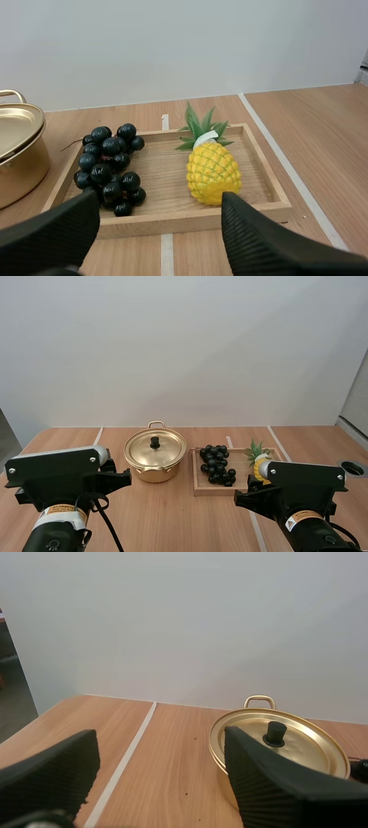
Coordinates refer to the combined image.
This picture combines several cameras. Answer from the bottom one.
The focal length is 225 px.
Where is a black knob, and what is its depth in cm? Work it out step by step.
Position in the image: (273, 733)
Edge pixels: (272, 746), (276, 721)
Span in the image = √((276 − 272)² + (746 − 721)²) = 25 px
Physical span ≈ 3.1 cm
Distance from the camera = focal length × physical span / span in the image = 225 × 3.1 / 25 = 27.9 cm
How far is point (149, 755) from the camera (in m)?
0.369
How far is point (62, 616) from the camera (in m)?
0.474
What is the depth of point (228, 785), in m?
0.270
